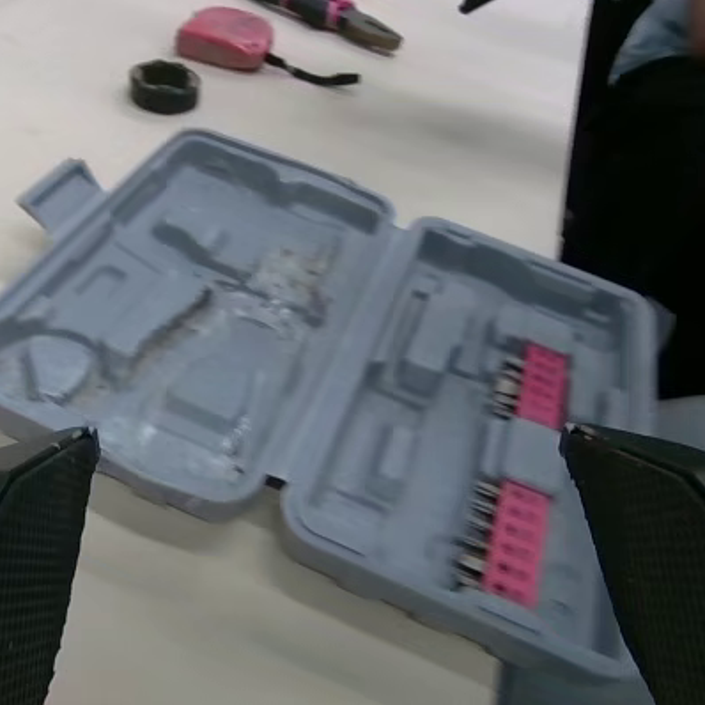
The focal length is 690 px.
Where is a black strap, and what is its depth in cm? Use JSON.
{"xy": [273, 59], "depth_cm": 47.0}
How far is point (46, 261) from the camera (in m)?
0.28
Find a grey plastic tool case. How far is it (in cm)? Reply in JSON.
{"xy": [234, 314], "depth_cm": 29.3}
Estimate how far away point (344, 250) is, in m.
0.33
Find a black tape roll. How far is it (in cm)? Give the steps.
Position in the image: (163, 85)
Edges: (131, 87), (199, 87)
Span in pixels = 199 - 131 = 68 px
Actual span ~ 3.9 cm
Distance = focal length * actual span / span in pixels = 690 * 3.9 / 68 = 39.6 cm
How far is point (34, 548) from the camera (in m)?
0.08
